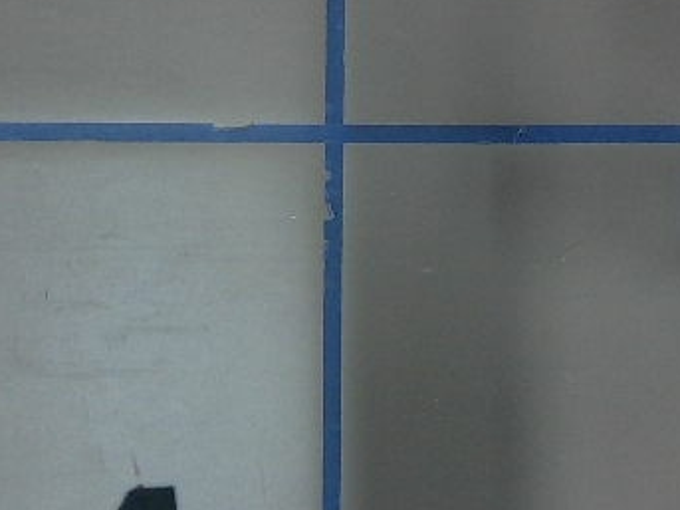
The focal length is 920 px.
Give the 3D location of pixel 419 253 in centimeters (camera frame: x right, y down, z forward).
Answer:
(4.3, -0.1, 49.9)

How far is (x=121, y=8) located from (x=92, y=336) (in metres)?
0.174

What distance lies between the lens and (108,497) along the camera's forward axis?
1.687 feet

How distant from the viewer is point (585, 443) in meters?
0.516

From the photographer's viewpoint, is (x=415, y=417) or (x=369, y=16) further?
(x=415, y=417)

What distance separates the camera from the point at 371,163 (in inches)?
19.37

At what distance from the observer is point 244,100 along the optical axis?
486 mm

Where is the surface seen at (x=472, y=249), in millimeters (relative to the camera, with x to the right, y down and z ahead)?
(72, -3, 500)

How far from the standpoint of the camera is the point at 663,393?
1.684 ft

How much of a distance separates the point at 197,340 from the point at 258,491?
0.294 feet

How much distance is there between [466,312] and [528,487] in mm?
104

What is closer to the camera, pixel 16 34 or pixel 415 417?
pixel 16 34

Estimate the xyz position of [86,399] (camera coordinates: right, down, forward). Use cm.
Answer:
(-13.5, 7.7, 50.6)

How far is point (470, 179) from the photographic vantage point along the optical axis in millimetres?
494

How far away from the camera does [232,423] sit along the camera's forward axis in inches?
20.09

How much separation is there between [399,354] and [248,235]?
0.104m

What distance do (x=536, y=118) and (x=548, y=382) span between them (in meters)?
0.146

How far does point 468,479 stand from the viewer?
1.697 ft

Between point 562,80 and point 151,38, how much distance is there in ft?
0.722

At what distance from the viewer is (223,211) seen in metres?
0.494
